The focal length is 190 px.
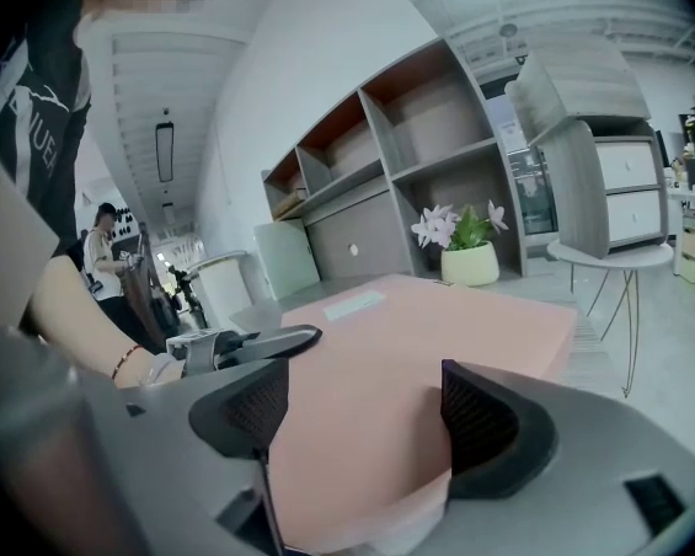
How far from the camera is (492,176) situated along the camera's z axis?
0.338 metres

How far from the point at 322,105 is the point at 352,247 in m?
0.617

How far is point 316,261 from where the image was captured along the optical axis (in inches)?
36.26

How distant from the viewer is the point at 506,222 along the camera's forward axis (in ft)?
1.151

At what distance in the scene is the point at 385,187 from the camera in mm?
538

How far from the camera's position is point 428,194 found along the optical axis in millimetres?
465

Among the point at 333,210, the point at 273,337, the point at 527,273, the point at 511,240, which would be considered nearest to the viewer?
the point at 273,337

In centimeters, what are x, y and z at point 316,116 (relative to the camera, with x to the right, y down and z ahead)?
(-14.1, -67.9, 63.0)

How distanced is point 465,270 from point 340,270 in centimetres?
57.1

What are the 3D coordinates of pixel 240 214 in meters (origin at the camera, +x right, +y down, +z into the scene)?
(-0.942, -0.545, 1.471)

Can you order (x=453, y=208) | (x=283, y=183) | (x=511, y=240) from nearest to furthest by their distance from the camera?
(x=511, y=240) → (x=453, y=208) → (x=283, y=183)

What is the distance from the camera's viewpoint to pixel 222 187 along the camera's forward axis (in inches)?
65.28

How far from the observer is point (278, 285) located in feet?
2.538

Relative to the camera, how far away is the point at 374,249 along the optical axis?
0.667 meters

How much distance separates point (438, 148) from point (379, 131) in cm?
16.5

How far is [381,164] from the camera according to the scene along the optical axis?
398 mm

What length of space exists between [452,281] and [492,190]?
0.850 feet

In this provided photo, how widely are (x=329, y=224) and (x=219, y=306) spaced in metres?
1.021

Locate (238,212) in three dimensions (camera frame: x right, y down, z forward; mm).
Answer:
(-989, -581, 1501)

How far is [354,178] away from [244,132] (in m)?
1.228

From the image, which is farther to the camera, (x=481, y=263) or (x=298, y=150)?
(x=298, y=150)

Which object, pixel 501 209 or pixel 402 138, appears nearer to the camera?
pixel 501 209

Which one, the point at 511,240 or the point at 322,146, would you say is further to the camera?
the point at 322,146
